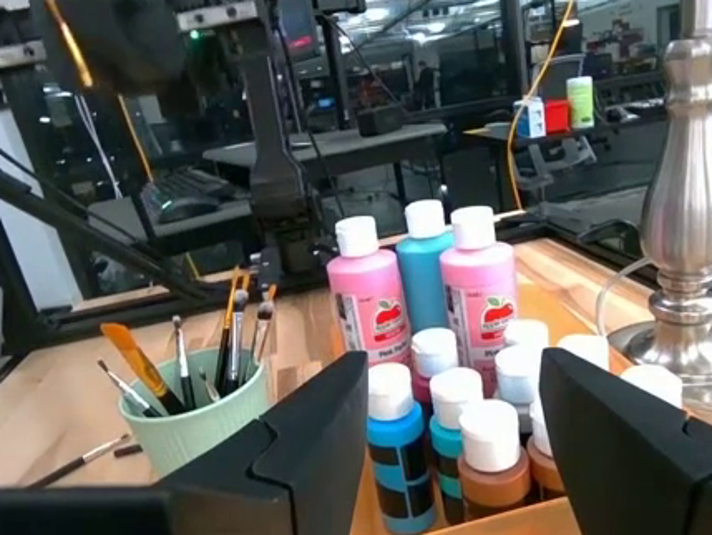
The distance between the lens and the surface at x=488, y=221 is 34.3cm.
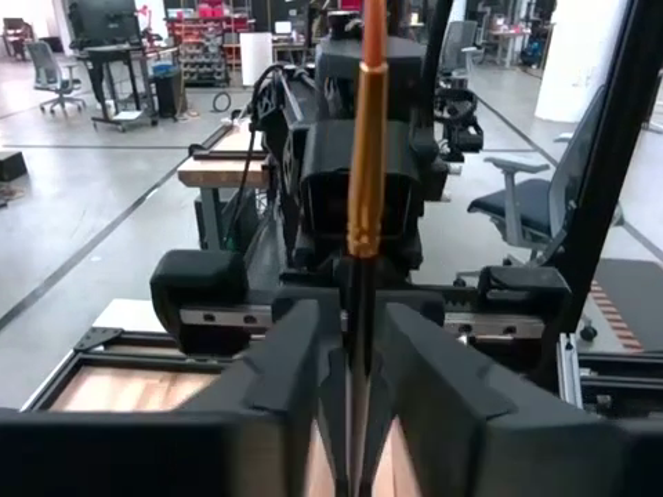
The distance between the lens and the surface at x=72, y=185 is 385.3cm.
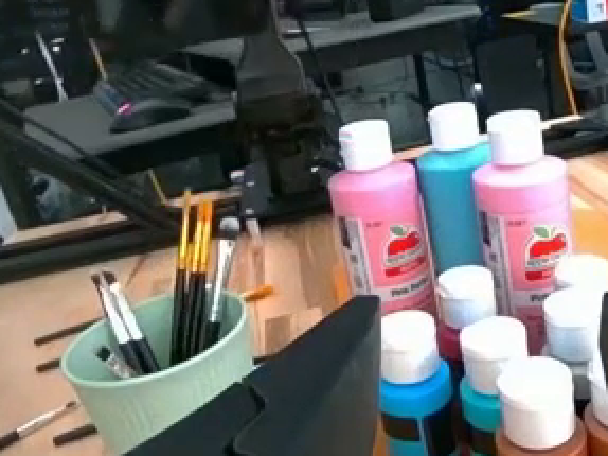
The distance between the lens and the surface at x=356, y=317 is 9.6cm.
